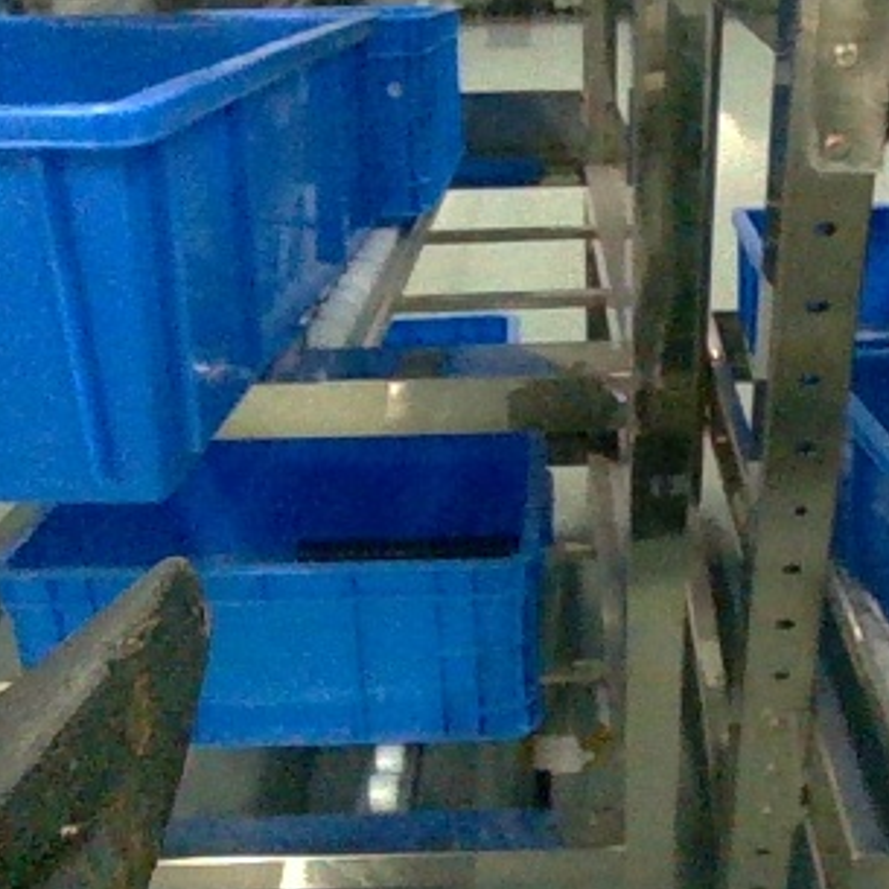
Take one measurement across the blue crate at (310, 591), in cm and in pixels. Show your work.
Physical size: about 41.2 cm
Edge pixels: (2, 600), (538, 586)
Apparent size = sqrt((538 - 2)^2 + (600 - 586)^2) = 536 px
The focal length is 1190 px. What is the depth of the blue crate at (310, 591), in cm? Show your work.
Distance = focal length * physical size / apparent size = 1190 * 41.2 / 536 = 91.5 cm
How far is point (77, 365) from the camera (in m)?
0.473
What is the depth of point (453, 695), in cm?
94.6
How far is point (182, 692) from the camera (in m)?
0.095
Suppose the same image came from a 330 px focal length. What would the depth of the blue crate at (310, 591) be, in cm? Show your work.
Distance = focal length * physical size / apparent size = 330 * 41.2 / 536 = 25.4 cm
